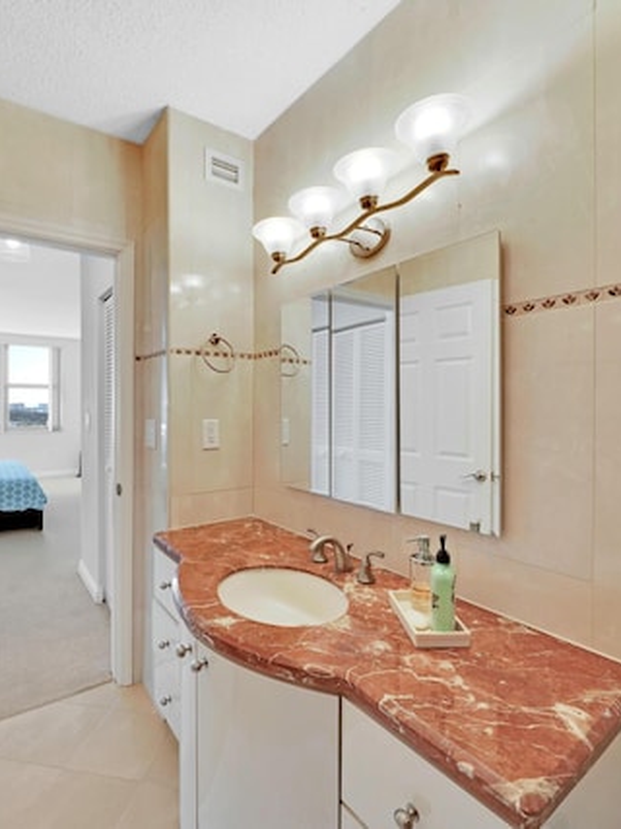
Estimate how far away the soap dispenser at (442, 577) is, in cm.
99.0
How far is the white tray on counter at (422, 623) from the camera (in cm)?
97.9
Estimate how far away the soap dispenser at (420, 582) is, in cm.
112.0
